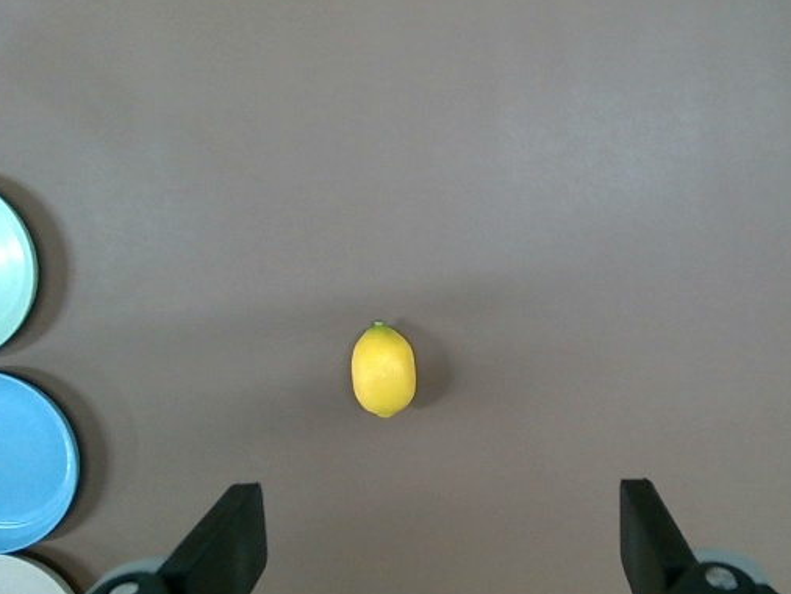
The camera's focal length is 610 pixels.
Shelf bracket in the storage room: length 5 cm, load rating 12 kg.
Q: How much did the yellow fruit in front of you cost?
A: Can't tell from a photo.
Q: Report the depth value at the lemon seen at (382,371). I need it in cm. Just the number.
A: 56.6
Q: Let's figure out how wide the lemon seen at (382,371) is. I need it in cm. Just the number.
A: 6.3
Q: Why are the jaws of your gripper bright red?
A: The jaws of my gripper are black, not bright red.
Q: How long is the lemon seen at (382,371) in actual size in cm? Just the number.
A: 9.1
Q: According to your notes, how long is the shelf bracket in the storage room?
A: The shelf bracket is noted as 5 cm long.
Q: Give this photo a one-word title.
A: Lemon
